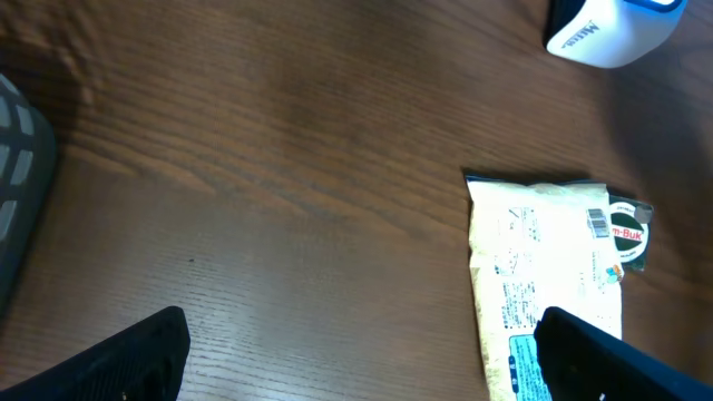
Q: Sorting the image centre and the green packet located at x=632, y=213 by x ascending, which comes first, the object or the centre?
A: the centre
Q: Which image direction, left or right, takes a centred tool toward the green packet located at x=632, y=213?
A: right
